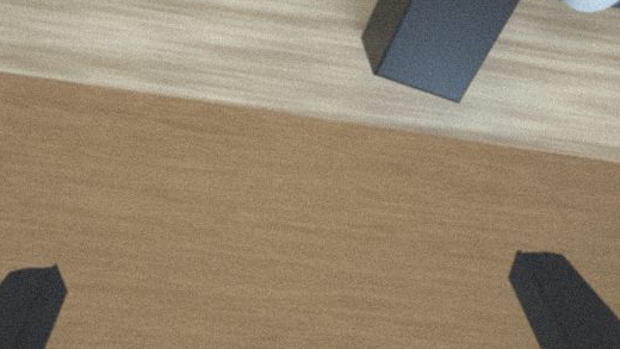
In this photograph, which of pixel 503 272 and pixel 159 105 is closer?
pixel 159 105

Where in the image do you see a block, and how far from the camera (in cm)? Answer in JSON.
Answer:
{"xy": [446, 12], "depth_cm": 18.5}

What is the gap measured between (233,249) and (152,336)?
1.398 feet

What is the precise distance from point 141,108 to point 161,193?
0.23 metres

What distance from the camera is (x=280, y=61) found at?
0.24 meters

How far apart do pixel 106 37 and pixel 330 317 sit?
1.39 metres

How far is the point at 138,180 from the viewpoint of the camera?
1227 millimetres

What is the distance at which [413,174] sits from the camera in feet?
4.10

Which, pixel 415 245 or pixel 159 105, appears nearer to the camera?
pixel 159 105

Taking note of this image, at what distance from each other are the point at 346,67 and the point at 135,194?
3.616 ft

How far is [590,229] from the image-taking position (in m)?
1.38

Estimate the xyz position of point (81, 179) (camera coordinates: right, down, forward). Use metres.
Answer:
(-0.531, 0.011, 1.218)

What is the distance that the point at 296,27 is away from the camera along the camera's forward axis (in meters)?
0.23

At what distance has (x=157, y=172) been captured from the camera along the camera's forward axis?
1.22m

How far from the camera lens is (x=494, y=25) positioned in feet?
0.62

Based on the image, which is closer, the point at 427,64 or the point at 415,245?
the point at 427,64

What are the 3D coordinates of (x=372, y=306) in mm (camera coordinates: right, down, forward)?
(177, 375, 1512)

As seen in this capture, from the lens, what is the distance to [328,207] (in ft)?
4.26
